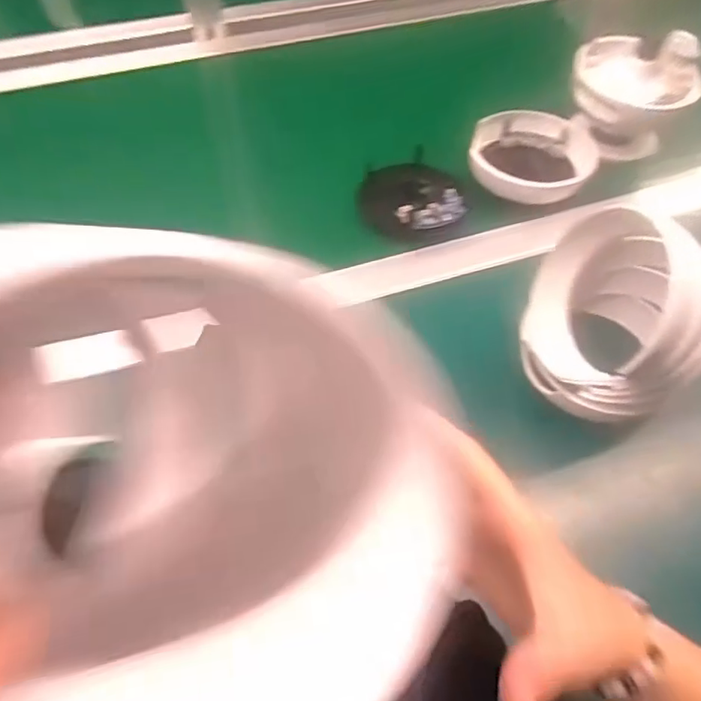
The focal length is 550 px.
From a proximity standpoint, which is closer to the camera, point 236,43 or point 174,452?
point 174,452

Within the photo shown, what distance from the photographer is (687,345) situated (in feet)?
1.087

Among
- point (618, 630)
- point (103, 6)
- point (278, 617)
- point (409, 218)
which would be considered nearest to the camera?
point (278, 617)

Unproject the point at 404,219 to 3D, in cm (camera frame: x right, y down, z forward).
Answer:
(4.8, -11.7, 49.2)

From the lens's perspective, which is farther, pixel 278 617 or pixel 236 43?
pixel 236 43

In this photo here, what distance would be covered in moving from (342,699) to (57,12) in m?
1.159

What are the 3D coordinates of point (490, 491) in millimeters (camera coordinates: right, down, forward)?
(60, 61, 237)

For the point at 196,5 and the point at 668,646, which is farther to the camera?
the point at 196,5

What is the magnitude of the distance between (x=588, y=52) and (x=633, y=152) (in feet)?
0.389

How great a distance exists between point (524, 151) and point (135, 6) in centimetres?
79.7

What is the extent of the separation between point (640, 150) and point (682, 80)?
8.8cm

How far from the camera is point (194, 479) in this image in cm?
18.9

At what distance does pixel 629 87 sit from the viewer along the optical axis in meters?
0.554

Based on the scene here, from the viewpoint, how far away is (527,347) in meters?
0.414

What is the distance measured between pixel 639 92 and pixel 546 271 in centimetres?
28.3

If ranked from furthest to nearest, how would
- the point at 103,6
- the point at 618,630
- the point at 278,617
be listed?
1. the point at 103,6
2. the point at 618,630
3. the point at 278,617

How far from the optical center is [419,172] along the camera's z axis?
529 millimetres

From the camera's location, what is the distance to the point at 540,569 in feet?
0.739

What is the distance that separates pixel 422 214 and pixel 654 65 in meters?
0.276

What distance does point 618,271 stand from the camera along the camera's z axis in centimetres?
42.3

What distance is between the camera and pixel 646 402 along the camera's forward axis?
13.92 inches

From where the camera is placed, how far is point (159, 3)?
3.236ft

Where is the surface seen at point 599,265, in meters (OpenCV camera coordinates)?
(0.186, -0.064, 0.413)
